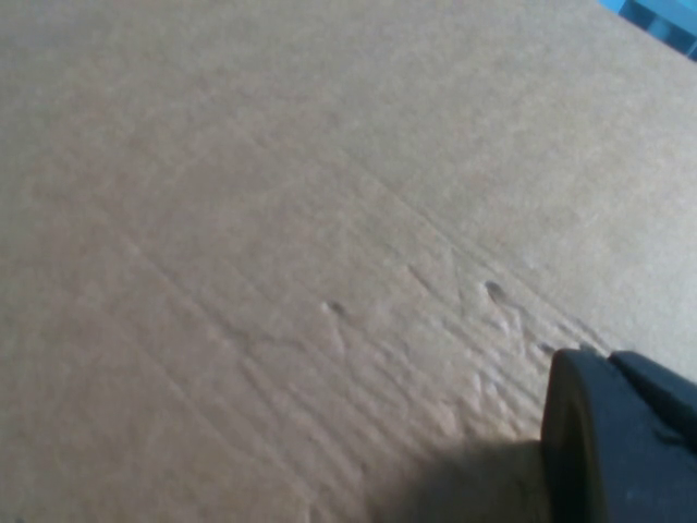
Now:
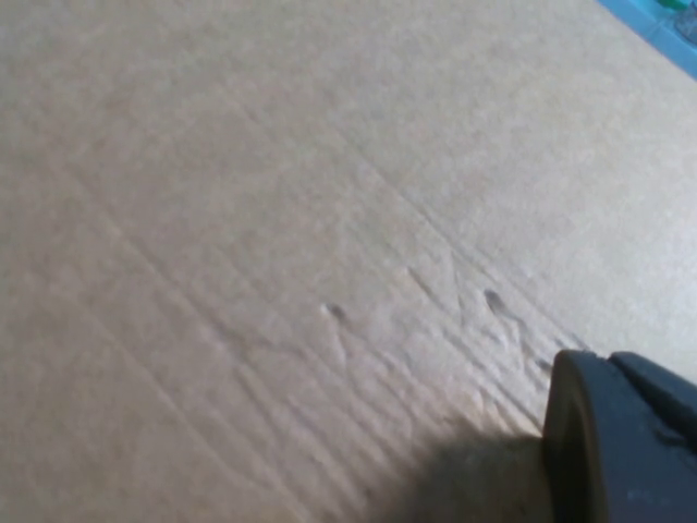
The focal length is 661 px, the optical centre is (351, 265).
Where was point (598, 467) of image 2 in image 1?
on the gripper
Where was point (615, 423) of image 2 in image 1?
on the gripper
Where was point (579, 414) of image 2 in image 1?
on the gripper
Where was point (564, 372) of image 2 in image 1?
on the gripper
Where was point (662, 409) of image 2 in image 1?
on the gripper
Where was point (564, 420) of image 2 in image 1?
on the gripper
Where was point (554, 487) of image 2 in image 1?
on the gripper
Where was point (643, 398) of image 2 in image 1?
on the gripper
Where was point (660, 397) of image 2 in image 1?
on the gripper
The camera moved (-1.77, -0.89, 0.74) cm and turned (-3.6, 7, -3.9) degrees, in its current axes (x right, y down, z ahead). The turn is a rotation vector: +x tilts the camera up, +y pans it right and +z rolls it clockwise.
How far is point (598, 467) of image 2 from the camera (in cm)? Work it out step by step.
Match in image 1: it moves with the camera, so can't triangulate
Estimated depth ≈ 8.0 cm
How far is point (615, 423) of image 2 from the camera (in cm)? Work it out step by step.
Match in image 1: it moves with the camera, so can't triangulate
Estimated depth ≈ 9.3 cm
